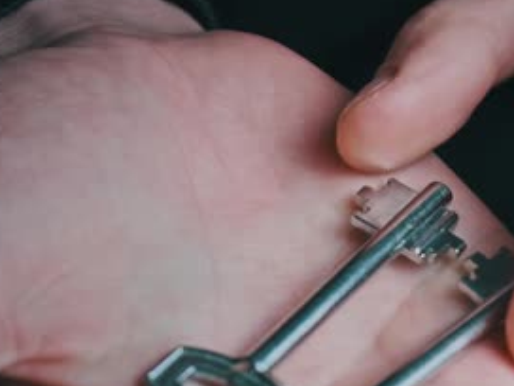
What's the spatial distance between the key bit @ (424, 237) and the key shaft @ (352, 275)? Roughly 2 cm.
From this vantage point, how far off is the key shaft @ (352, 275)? About 37 cm.
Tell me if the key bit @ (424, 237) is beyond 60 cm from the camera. No
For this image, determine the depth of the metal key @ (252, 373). It's about 35 cm away.
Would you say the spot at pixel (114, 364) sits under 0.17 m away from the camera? No
